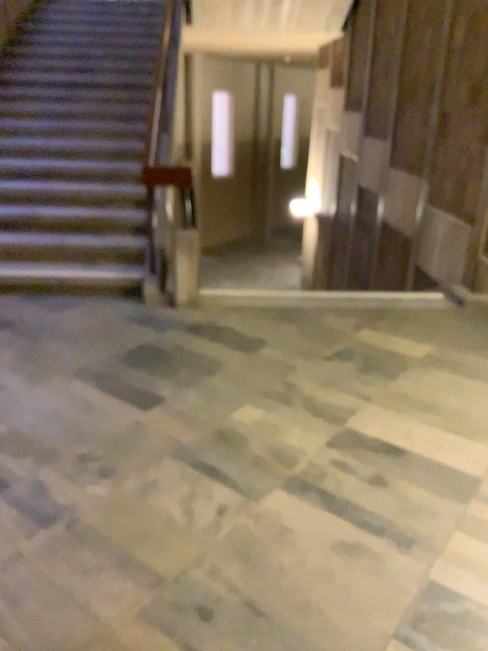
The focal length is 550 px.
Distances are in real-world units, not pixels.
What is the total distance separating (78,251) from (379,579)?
3.36m

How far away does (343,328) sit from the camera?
3.59 m

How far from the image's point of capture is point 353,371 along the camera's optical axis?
299cm

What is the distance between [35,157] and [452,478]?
4.34m

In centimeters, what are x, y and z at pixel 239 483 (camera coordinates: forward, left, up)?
(209, 2, -62)

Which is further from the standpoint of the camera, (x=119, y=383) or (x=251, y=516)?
(x=119, y=383)

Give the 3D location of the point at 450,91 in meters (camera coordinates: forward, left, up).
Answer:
(4.53, -1.70, 1.86)

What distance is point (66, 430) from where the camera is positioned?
2381 mm

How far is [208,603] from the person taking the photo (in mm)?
1585

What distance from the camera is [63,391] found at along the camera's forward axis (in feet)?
8.84

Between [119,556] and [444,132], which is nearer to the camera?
[119,556]

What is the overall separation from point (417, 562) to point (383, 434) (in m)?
0.73

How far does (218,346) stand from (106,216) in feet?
6.26

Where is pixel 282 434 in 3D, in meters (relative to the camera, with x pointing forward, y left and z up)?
(2.41, -0.17, -0.51)

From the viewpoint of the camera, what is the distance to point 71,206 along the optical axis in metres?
4.63

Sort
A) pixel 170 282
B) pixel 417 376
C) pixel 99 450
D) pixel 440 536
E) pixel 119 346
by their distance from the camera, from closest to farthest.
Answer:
pixel 440 536 → pixel 99 450 → pixel 417 376 → pixel 119 346 → pixel 170 282

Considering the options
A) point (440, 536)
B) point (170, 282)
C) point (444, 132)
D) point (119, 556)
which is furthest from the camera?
point (444, 132)

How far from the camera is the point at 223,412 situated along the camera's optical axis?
2566 millimetres

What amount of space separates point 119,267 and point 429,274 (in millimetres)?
2660

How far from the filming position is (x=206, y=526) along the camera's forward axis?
1.87 metres

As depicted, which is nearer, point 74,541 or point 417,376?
point 74,541

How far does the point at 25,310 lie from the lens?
3.74m

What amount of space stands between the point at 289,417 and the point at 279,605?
1.04 metres
